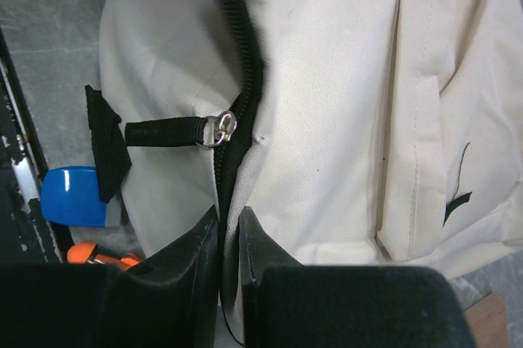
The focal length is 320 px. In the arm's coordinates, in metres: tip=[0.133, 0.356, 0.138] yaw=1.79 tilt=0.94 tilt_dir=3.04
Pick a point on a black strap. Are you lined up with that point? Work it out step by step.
Black strap: at (172, 132)
Spot straight below the gripper: (178, 195)
Gap right in the picture ≈ -0.029 m
Gap up in the picture ≈ 0.036 m
Picture right, in the arm's axes = (cos(yaw), sin(yaw)) = (cos(1.79), sin(1.79)) = (-0.217, 0.976)
Picture up, in the arm's axes = (-sin(yaw), cos(yaw)) = (-0.976, -0.217)
Move = gap right * picture right + gap up * picture up = -0.029 * (-0.217, 0.976) + 0.036 * (-0.976, -0.217) = (-0.029, -0.036) m
New position = tip + move = (0.133, 0.356) + (-0.029, -0.036) = (0.104, 0.320) m
Length of the move = sqrt((-0.029)^2 + (-0.036)^2) = 0.046 m
Lined up (within 0.02 m)? 0.046 >= 0.02, so no
